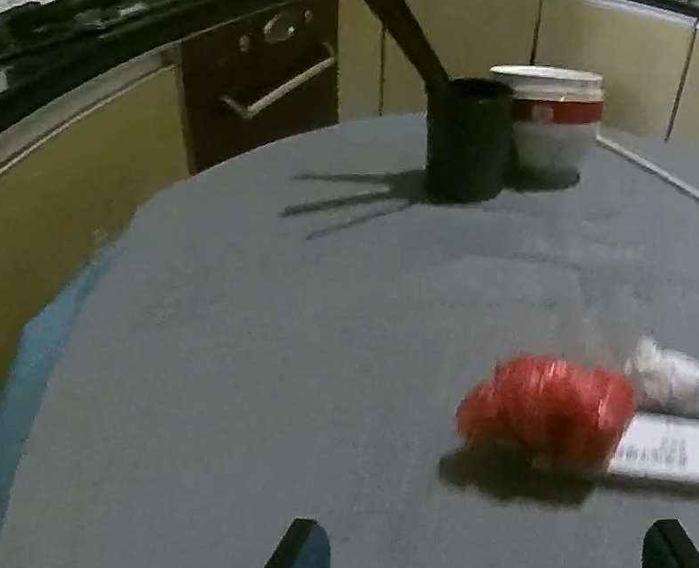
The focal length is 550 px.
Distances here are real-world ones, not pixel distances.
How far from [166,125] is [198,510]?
54.3cm

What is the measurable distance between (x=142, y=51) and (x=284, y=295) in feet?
1.332

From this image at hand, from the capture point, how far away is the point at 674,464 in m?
0.236

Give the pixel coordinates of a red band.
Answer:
[564,111]

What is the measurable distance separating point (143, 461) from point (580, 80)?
483 mm

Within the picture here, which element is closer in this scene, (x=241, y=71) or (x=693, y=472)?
(x=693, y=472)

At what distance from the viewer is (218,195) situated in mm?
540

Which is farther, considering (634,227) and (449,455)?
(634,227)

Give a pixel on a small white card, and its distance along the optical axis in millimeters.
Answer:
(664,454), 242 millimeters

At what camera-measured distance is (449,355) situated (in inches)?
13.25

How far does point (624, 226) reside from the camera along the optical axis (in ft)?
1.502

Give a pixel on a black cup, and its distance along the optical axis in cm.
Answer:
(468, 139), 46.8 cm

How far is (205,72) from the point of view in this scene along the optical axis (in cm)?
72.3

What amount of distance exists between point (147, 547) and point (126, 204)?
46.8 cm

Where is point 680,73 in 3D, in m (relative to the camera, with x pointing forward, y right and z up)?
(1.236, 0.864, 0.638)

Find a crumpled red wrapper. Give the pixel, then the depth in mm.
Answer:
(544, 407), 232 mm

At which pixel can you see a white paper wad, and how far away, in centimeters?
[664,369], 26.5 centimeters

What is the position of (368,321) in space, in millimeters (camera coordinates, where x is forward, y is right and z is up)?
(368, 13, -25)

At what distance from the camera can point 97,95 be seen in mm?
538

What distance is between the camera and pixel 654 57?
1.245 m

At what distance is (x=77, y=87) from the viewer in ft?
1.639

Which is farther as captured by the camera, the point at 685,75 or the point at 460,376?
the point at 685,75
